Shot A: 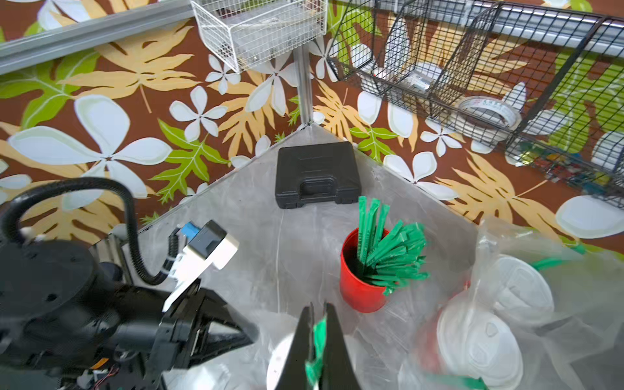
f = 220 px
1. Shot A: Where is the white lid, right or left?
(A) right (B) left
A
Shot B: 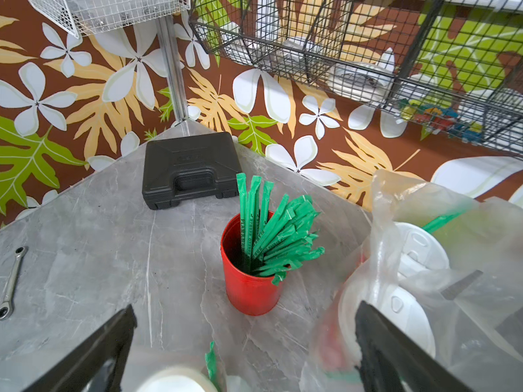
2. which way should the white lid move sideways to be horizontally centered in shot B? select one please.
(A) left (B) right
B
